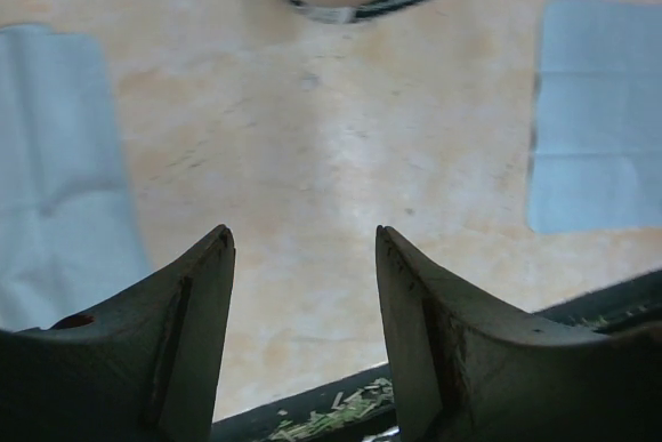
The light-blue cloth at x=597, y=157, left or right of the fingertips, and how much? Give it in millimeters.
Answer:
181 right
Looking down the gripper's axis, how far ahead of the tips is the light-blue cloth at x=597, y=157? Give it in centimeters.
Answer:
10.8
